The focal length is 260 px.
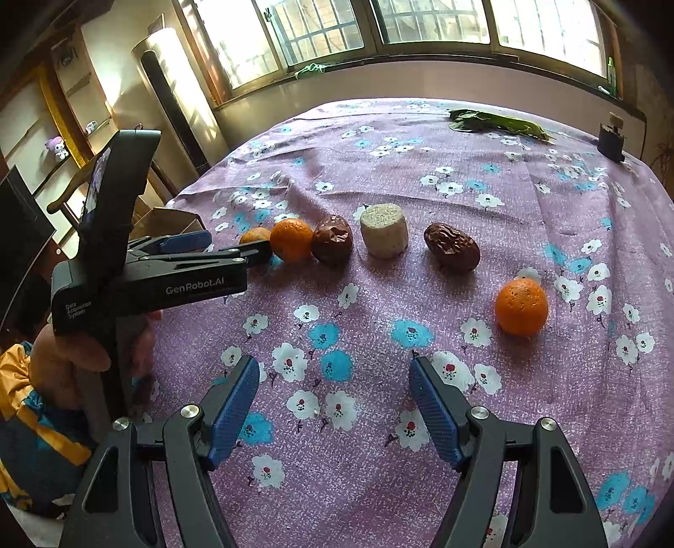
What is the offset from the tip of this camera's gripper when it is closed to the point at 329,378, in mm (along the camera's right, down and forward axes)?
(-3, 11, 7)

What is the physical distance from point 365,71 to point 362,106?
77.5cm

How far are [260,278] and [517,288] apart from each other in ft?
0.620

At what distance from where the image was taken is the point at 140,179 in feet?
0.317

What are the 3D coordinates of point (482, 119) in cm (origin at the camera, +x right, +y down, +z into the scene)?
(23.9, -27.3, 29.4)

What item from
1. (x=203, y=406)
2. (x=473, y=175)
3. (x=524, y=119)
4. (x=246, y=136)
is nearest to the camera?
(x=203, y=406)

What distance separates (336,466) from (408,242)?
0.160 meters

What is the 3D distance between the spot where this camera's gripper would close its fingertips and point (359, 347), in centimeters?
1.6

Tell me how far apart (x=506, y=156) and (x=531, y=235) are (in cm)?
15.7

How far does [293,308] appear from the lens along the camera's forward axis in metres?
0.182

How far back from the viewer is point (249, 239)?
0.208 metres

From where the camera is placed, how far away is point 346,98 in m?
1.119

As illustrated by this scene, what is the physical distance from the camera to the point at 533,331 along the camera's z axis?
4.38 inches

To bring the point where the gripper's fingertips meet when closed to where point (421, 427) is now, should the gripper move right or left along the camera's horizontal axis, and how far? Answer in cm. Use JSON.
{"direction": "right", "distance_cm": 4.3}

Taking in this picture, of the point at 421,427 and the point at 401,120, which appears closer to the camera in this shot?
the point at 421,427

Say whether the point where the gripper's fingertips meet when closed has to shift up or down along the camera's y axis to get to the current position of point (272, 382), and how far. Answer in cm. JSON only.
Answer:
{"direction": "down", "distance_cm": 2.0}

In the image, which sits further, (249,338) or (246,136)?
(246,136)

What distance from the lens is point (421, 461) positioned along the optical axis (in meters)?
0.100

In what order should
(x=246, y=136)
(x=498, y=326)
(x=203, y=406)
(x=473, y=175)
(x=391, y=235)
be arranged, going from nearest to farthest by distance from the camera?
(x=203, y=406) → (x=498, y=326) → (x=391, y=235) → (x=473, y=175) → (x=246, y=136)

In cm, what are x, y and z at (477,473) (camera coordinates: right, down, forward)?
(3.7, 4.6, 4.6)

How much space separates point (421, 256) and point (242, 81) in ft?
7.069

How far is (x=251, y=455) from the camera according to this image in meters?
0.121

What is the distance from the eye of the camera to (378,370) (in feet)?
0.418

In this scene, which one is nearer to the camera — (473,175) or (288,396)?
(288,396)

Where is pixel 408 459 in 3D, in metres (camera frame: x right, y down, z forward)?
(0.037, 0.082, 0.103)

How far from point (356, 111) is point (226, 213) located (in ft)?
1.328

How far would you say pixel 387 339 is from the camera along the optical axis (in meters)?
0.133
